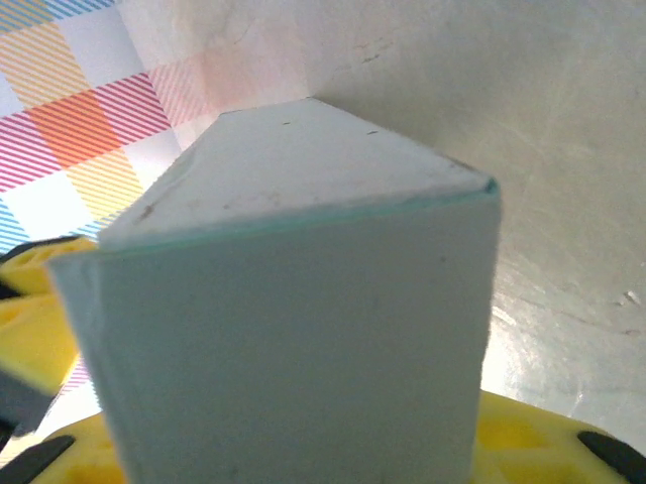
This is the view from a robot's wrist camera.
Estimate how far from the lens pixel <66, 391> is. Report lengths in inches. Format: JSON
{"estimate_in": 25.1}
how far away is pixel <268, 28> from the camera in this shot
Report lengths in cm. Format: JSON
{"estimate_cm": 17.7}
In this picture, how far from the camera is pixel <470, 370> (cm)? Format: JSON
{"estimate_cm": 5.1}
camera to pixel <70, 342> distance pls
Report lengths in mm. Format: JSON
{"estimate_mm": 162}
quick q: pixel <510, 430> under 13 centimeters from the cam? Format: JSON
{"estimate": true}
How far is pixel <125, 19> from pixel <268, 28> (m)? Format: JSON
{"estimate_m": 0.415}
